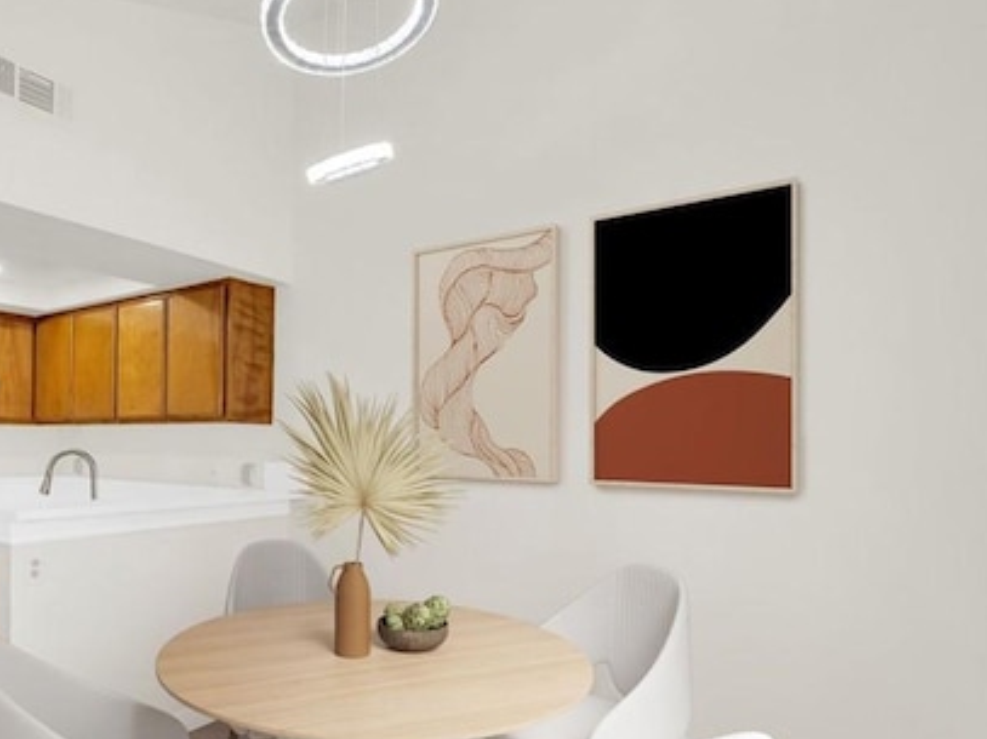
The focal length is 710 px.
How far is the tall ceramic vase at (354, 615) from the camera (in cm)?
173.8
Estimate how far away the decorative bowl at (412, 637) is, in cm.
175.9
